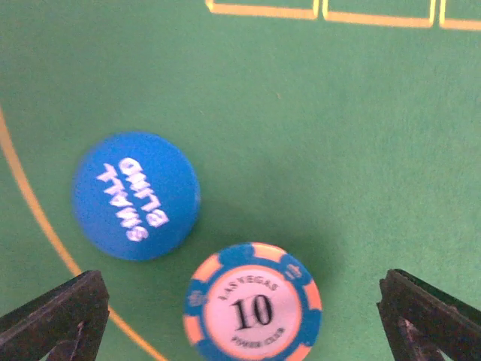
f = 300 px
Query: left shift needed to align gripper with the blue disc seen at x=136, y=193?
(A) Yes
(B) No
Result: A
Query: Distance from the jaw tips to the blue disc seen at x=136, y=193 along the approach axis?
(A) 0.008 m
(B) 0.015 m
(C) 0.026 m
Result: C
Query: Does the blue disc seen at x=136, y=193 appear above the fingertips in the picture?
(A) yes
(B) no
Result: A
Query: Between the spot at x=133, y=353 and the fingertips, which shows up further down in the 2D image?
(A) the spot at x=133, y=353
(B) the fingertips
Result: A
